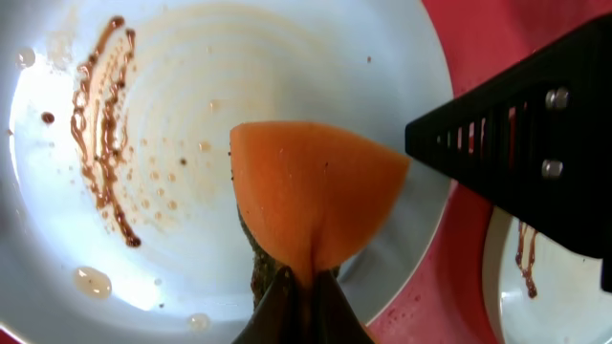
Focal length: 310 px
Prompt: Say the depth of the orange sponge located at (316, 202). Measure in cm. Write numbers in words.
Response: Nine centimetres

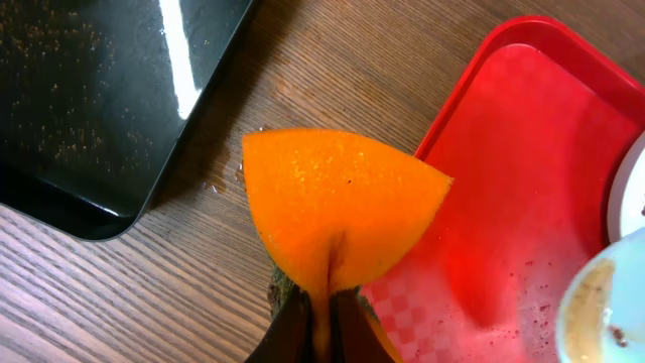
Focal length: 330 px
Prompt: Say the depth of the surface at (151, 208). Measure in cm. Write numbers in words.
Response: Twenty-one centimetres

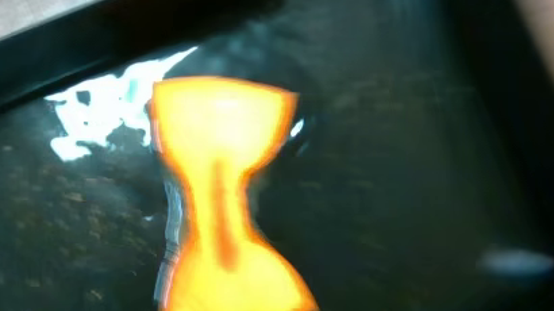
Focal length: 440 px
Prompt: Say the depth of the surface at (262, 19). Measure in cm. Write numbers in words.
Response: Twenty centimetres

